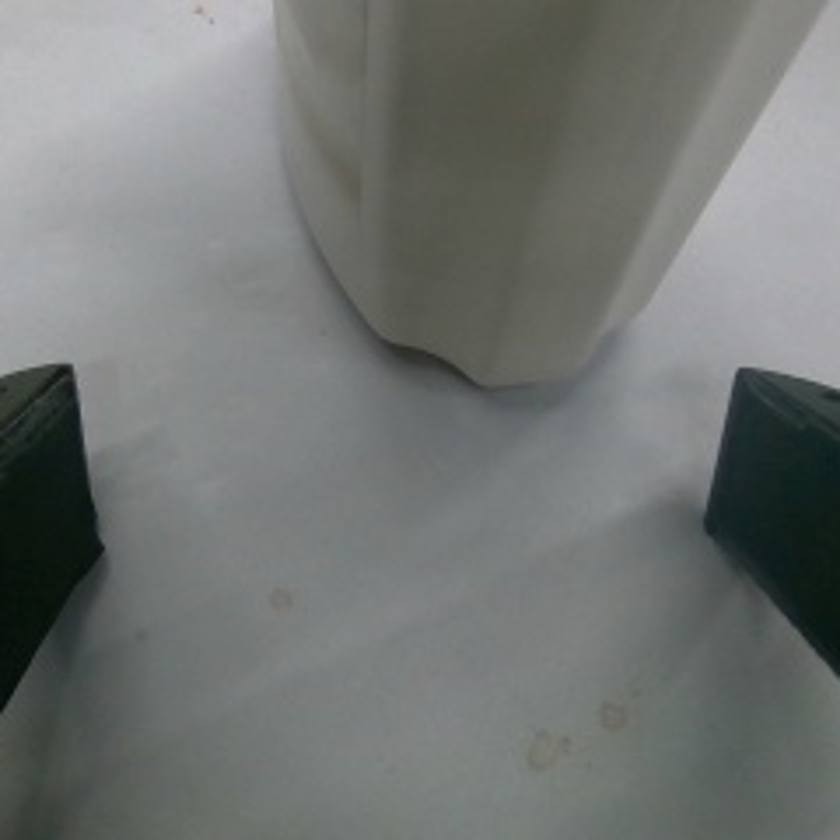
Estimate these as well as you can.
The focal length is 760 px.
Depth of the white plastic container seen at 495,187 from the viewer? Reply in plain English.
Close to 74 mm.
